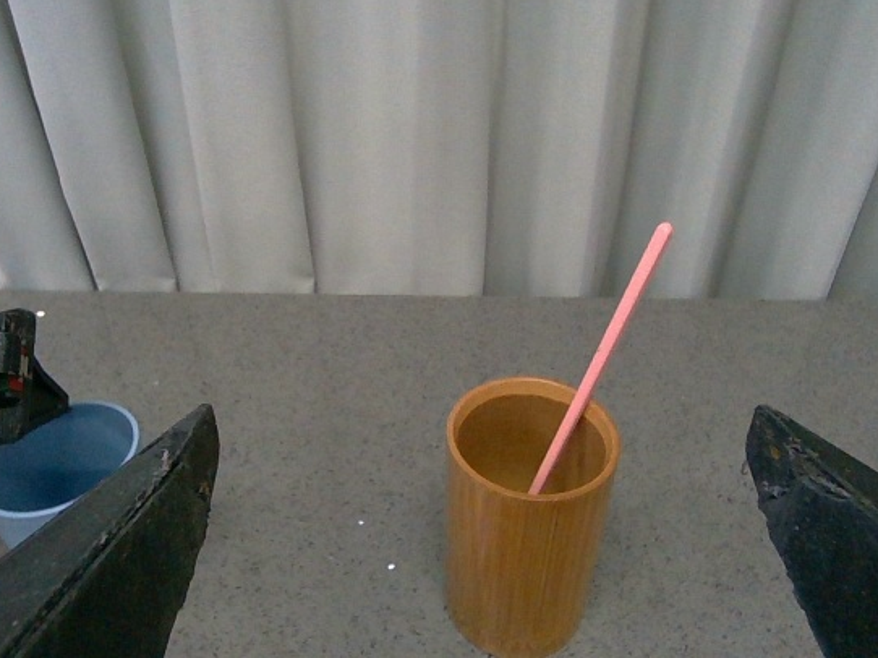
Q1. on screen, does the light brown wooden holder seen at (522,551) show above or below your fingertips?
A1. Below.

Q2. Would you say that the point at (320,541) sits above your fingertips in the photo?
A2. No.

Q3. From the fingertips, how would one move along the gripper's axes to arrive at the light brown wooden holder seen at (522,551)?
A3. 0.040m right, then 0.188m down, then 0.117m forward.

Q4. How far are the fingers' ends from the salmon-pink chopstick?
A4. 0.238m.

